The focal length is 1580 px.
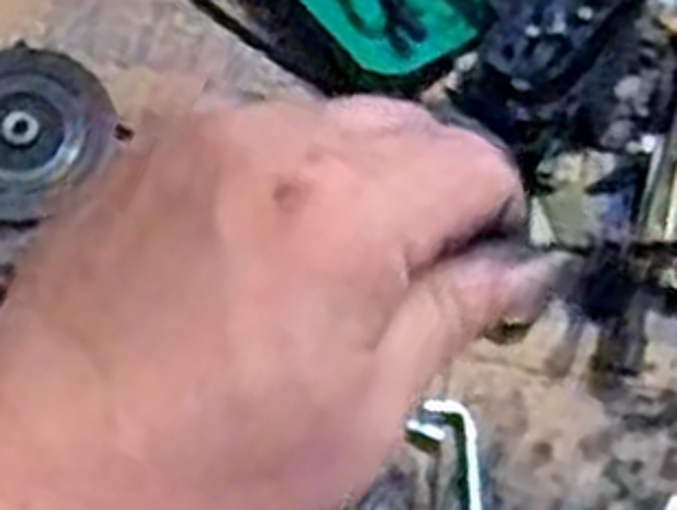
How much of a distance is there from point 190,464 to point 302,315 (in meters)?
0.033

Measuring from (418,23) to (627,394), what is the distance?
9.40 inches

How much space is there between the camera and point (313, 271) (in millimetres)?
280

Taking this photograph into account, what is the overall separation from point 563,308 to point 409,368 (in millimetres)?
556

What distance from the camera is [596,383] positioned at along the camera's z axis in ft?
2.754

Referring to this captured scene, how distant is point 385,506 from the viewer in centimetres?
76.0

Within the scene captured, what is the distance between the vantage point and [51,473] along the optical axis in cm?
27.7

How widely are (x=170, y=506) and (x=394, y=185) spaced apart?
2.79 inches

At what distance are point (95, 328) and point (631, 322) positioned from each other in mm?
586

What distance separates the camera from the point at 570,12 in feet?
2.754

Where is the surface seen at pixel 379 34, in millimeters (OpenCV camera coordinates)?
(23, -126, 896)

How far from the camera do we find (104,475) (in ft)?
0.907

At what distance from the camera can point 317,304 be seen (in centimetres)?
27.9

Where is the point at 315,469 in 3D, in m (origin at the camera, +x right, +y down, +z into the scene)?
(-0.004, 0.039, 0.292)

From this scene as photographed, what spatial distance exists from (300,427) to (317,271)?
0.028 metres

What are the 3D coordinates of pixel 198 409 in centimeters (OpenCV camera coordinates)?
(-2.4, 2.7, 27.8)

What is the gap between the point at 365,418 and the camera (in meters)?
0.295

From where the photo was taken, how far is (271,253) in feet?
0.914
